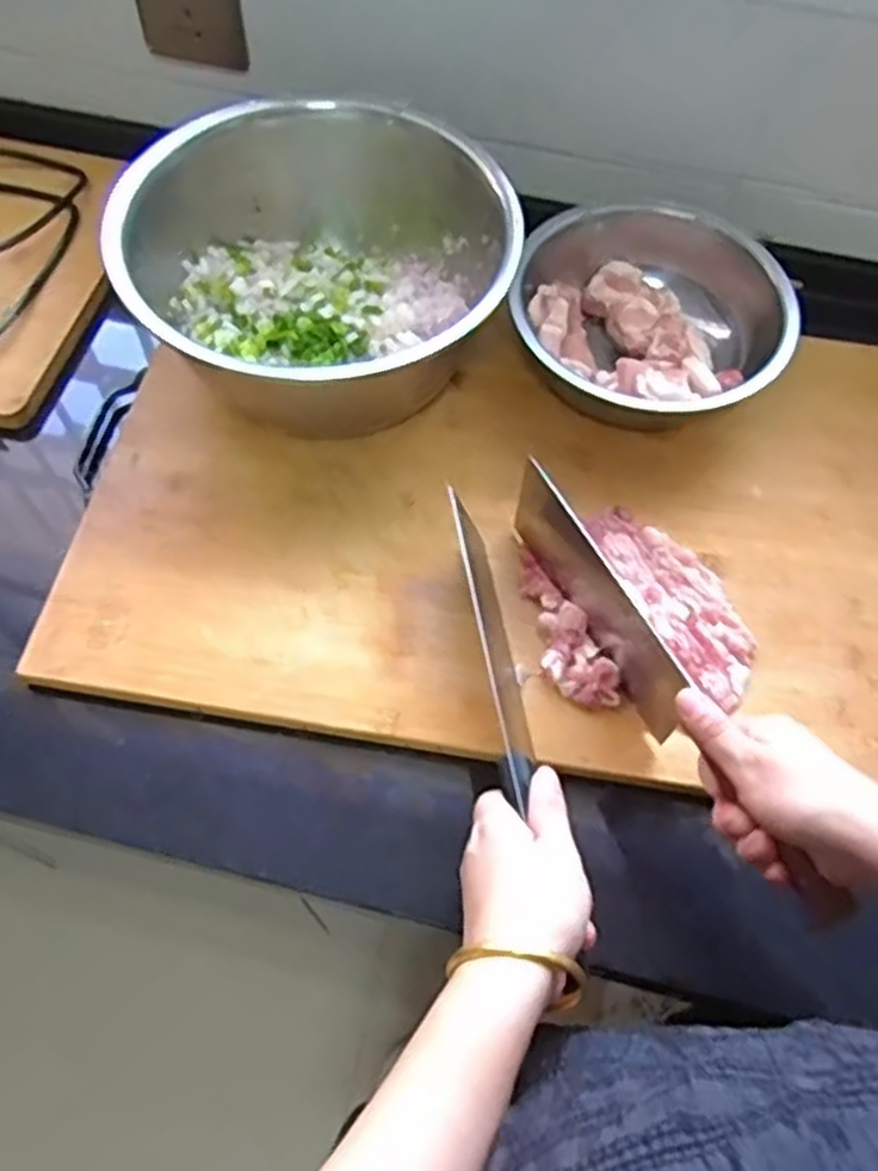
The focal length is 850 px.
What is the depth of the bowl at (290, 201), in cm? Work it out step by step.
Edge pixels: (99, 246), (523, 246)
Real span ≈ 31.1 cm
Span in the image = 523 - 99 = 424 px
Depth = focal length × real span / span in the image = 850 × 31.1 / 424 = 62.3 cm
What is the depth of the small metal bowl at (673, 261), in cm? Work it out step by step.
Edge pixels: (509, 315), (801, 315)
Real span ≈ 22.0 cm
Span in the image = 801 - 509 = 292 px
Depth = focal length × real span / span in the image = 850 × 22.0 / 292 = 64.0 cm
